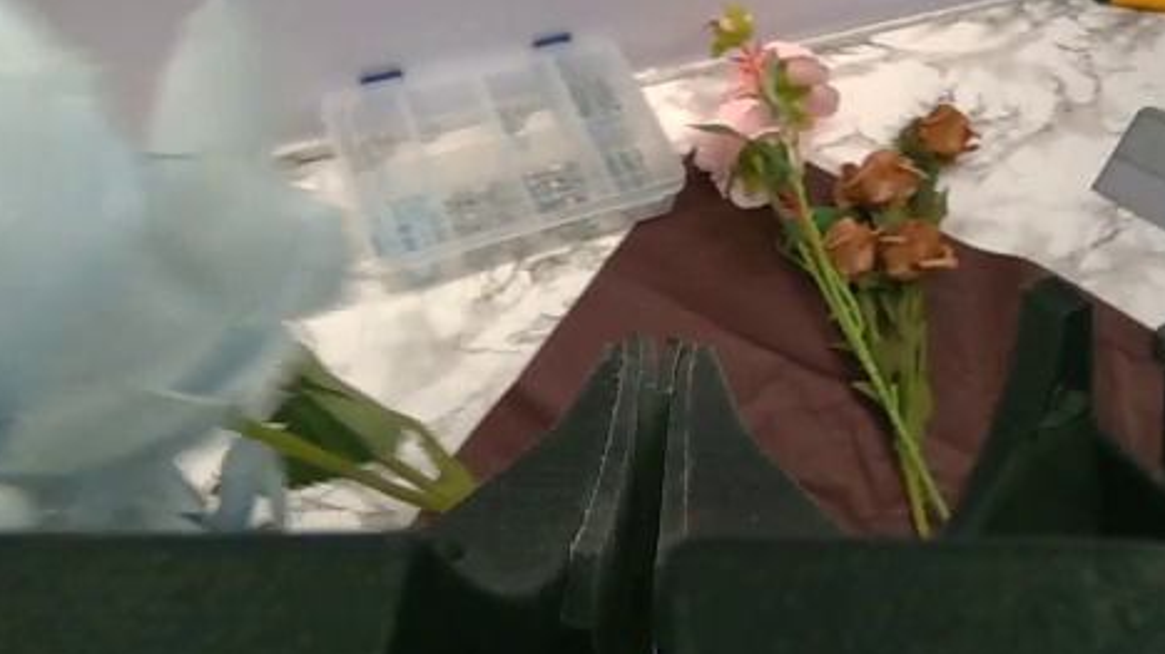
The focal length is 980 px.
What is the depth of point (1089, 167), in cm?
75.6
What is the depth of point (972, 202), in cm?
71.6
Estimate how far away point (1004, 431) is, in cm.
28.1
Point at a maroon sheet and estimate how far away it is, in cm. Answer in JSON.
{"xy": [703, 274], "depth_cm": 64.1}
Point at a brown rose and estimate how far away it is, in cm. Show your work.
Location: (917, 249)
Endpoints: (881, 256), (944, 240)
Span in the image = √((944 - 881)² + (256 - 240)²) = 65 px
True span ≈ 4.2 cm
Distance = focal length × true span / span in the image = 980 × 4.2 / 65 = 63.3 cm
